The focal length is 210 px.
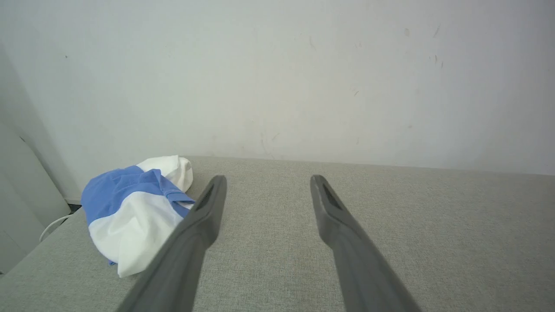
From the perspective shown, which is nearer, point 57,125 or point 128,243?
point 128,243

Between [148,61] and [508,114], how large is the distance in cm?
92.6

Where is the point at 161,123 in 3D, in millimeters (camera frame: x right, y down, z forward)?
(-331, -77, 619)

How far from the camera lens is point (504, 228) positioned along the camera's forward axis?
27.9 centimetres

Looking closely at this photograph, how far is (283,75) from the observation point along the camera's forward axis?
1.718ft

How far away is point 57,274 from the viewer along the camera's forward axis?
0.775ft

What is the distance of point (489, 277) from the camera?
216 millimetres

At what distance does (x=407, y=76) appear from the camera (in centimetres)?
49.7

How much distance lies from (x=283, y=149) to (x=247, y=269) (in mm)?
417

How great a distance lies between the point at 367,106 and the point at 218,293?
1.663 feet

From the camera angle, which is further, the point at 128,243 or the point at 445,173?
the point at 445,173

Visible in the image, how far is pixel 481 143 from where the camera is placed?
0.558m

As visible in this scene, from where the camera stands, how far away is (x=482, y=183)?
15.38 inches

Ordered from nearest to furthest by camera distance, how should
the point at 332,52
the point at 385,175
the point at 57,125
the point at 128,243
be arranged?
1. the point at 128,243
2. the point at 385,175
3. the point at 332,52
4. the point at 57,125

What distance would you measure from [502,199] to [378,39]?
383 millimetres

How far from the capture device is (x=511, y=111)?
0.511m

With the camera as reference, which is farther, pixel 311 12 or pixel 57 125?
pixel 57 125

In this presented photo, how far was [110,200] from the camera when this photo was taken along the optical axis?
28.4cm

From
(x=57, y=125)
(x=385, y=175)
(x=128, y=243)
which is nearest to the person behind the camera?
(x=128, y=243)

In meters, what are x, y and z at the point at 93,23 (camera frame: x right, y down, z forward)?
(-0.443, -0.309, 0.500)

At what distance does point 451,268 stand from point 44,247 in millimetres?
515

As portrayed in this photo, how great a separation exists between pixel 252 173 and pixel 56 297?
0.967 ft

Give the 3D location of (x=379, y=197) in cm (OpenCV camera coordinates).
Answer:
(16.5, 7.5, 33.9)
